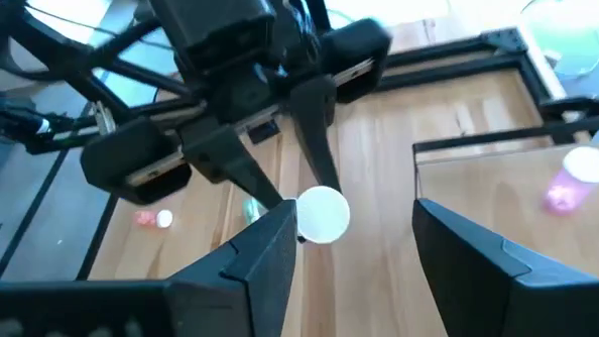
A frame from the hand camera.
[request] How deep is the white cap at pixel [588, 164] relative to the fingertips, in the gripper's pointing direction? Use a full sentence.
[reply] The forward distance from the fingertips along the gripper's pointing direction to the white cap at pixel [588, 164] is 0.108 metres.
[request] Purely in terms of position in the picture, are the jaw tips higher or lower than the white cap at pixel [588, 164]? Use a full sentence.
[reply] The jaw tips are lower in the picture.
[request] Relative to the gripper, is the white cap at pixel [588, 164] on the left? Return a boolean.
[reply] false
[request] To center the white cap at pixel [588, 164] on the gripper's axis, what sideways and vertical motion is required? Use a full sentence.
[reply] The sideways and vertical offset from the gripper's axis to the white cap at pixel [588, 164] is 0.165 metres right and 0.027 metres down.
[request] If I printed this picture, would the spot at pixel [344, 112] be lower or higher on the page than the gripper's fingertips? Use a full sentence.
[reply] The spot at pixel [344, 112] is higher in the picture.
